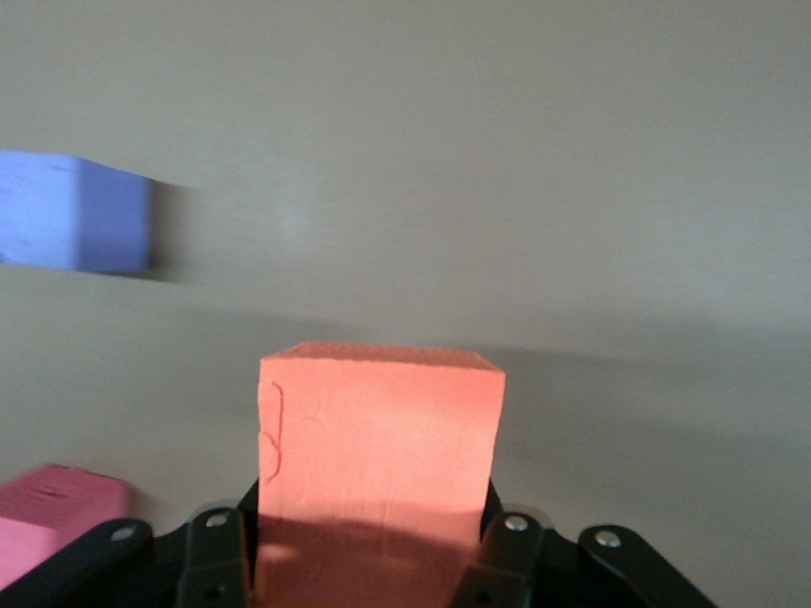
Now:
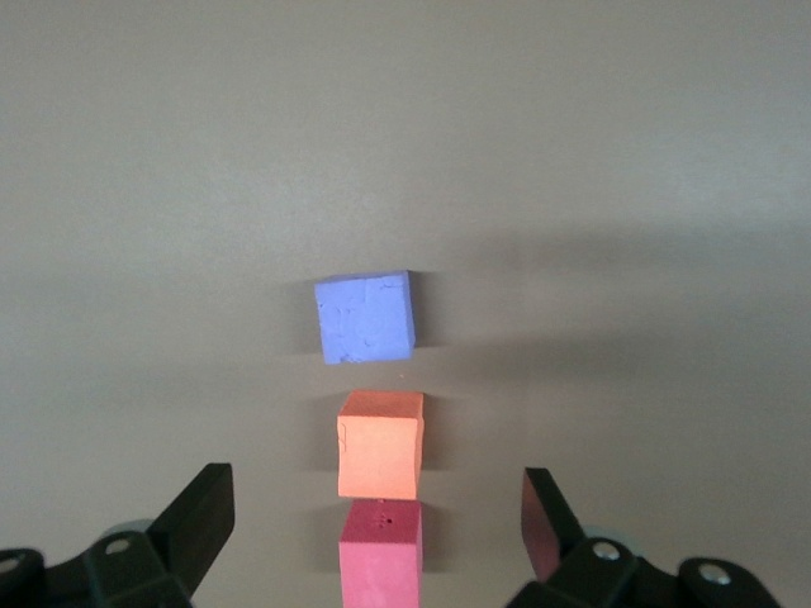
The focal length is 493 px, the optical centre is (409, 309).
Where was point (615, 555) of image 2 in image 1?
on the gripper
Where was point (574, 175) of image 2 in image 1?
[366, 86]
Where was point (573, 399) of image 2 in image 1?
hidden
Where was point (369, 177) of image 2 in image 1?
[117, 50]
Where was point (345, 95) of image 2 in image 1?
out of view
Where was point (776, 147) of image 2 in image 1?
[629, 91]
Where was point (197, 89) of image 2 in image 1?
out of view
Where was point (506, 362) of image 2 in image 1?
[252, 319]
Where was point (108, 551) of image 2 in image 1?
on the gripper
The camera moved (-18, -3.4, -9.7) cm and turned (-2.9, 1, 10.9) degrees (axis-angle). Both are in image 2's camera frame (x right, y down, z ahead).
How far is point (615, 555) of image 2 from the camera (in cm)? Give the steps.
In image 1: it moves with the camera, so can't triangulate
Depth by eye ≈ 10.3 cm
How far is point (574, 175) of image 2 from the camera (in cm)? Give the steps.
In image 1: (366, 86)
Lens distortion: small
Without the rotation = (366, 86) rotated by (2.9, -1, -10.9) degrees = (311, 68)
Disparity in x = 311 − 574 = -263 px
Pixels from centre = 311 − 409 = -98 px
Depth = (focal length × move right − pixels from centre × move ahead) / disparity = (493 × (-18) − (-98) × (-9.7)) / (-263) = (-8874 − 950.6) / (-263) = -9824.6 / (-263) = 37.4 cm
